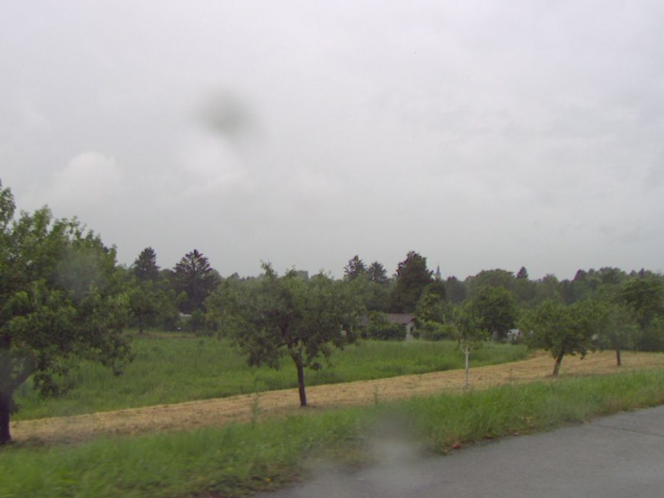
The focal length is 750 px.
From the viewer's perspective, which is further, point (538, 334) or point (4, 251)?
point (538, 334)

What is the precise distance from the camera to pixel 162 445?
1740 centimetres

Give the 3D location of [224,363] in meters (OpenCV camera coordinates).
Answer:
(-6.62, 6.76, 45.79)

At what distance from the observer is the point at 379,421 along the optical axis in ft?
23.7

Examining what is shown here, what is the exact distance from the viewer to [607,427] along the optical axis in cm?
915

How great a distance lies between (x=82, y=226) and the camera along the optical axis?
19.6m

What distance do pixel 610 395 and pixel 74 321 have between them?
10.9 meters

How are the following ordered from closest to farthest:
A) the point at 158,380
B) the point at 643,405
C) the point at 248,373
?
the point at 643,405 → the point at 158,380 → the point at 248,373

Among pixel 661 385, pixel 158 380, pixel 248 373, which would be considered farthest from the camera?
pixel 248 373

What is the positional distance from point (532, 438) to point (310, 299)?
55.7 ft

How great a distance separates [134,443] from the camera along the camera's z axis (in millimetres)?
17469

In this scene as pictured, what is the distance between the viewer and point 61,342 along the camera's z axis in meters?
14.7

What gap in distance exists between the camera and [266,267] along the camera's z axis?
24.0 metres

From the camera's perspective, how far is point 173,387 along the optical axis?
121 ft

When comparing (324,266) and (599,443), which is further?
(324,266)

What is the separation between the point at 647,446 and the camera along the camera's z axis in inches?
317

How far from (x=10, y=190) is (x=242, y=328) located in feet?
32.1

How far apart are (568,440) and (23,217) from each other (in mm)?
13383

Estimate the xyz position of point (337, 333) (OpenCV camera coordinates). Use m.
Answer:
(0.12, 2.68, 25.33)

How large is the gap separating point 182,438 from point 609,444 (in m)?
12.4

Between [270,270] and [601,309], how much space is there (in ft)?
82.1

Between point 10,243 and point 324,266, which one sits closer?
point 10,243

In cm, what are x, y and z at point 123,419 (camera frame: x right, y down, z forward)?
(-696, 549, 2422)
